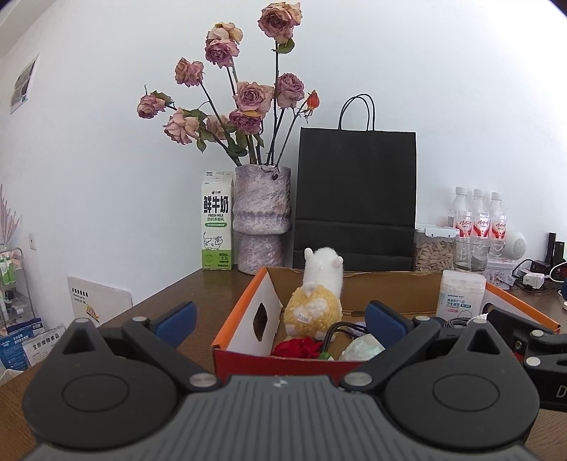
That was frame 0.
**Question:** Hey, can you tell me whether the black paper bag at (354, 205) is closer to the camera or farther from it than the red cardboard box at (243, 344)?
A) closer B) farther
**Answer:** B) farther

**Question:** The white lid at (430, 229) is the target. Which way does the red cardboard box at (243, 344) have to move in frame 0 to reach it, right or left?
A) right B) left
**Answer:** A) right

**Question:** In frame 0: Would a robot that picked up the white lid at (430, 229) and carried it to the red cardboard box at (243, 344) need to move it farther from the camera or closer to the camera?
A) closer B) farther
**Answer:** A) closer

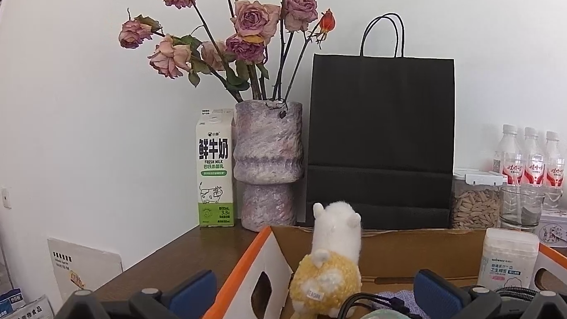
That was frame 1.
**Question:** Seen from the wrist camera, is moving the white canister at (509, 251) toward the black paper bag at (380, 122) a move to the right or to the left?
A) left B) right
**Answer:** A) left

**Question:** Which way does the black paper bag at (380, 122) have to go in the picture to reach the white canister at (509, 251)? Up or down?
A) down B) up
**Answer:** A) down

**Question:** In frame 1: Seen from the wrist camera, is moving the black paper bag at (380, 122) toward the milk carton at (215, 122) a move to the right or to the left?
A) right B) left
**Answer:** B) left

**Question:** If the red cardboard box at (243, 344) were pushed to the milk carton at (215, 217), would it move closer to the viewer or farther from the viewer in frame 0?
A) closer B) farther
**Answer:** B) farther

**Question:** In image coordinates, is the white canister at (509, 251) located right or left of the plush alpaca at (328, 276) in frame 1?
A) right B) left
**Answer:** A) right

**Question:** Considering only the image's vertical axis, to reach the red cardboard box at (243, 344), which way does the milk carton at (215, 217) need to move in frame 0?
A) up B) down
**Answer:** B) down

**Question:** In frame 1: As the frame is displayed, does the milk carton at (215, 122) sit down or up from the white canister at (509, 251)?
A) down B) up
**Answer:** B) up

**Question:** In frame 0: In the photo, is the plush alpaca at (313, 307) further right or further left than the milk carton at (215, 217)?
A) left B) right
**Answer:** B) right

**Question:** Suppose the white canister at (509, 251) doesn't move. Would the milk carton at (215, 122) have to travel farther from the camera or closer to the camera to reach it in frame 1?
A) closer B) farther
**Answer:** A) closer

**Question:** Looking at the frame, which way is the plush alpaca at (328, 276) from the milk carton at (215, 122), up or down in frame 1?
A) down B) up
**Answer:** A) down

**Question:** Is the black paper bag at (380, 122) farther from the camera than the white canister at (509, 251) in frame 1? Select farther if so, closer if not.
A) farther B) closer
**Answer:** A) farther

